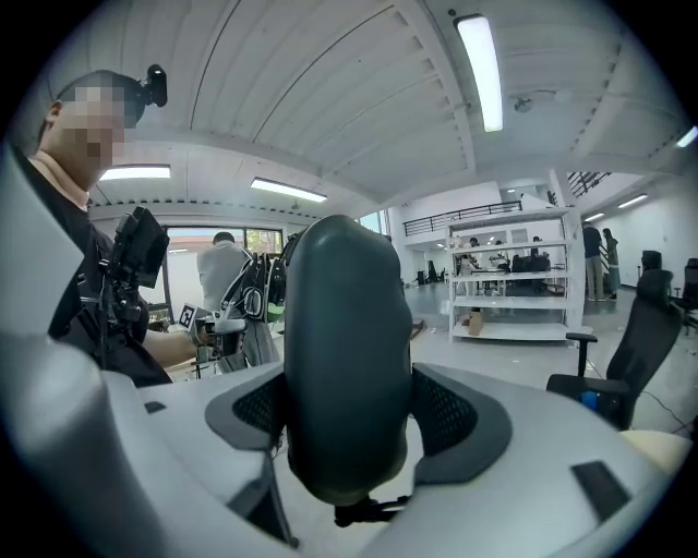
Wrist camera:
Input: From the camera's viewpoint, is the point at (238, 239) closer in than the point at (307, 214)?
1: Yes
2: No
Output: 1
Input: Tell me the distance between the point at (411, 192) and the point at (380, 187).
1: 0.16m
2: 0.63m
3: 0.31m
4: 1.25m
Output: 2
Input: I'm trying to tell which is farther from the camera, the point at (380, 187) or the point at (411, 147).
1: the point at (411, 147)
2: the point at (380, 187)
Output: 2
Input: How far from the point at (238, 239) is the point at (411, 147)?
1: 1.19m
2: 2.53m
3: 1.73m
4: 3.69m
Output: 4
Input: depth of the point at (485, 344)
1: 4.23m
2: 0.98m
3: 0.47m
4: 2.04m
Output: 4
